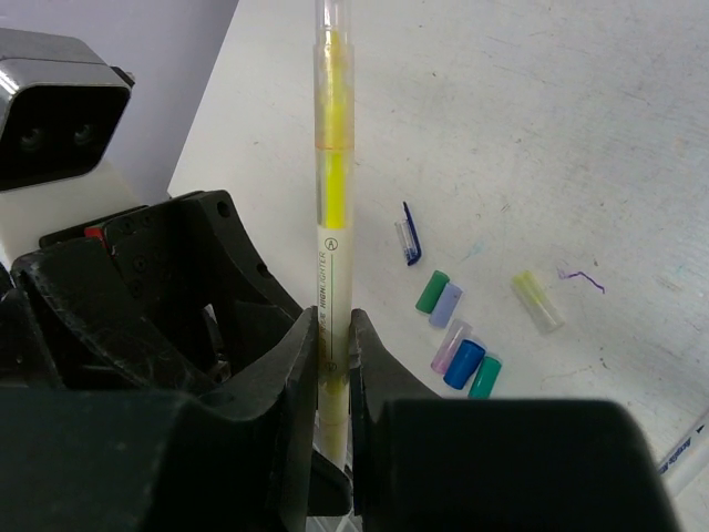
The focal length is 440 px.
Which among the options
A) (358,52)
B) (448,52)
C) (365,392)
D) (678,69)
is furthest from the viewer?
(358,52)

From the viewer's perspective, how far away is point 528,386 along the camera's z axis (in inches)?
10.56

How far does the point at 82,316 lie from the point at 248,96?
17.23 inches

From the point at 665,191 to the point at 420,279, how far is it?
0.16 meters

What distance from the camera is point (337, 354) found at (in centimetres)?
13.1

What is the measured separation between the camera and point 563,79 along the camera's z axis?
0.892 feet

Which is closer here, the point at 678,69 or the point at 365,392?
the point at 365,392

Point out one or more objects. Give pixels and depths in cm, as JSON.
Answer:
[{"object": "yellow highlighter pen", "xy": [332, 211], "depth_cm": 11.2}, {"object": "small blue clip cap", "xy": [409, 236], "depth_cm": 33.6}, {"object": "table", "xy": [582, 276], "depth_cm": 25.4}]

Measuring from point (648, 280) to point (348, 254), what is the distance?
0.649ft

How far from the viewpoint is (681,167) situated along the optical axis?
22.8 cm

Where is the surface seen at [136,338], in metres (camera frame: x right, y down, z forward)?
(-0.067, 0.020, 0.133)

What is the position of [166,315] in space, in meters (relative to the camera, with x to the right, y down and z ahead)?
(-0.075, 0.017, 0.172)

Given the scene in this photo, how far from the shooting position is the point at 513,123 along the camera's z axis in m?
0.29

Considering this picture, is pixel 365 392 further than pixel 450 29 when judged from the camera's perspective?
No

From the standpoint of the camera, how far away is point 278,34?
0.47m

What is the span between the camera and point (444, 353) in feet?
0.99

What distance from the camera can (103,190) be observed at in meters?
0.17

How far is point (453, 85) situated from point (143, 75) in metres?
0.44
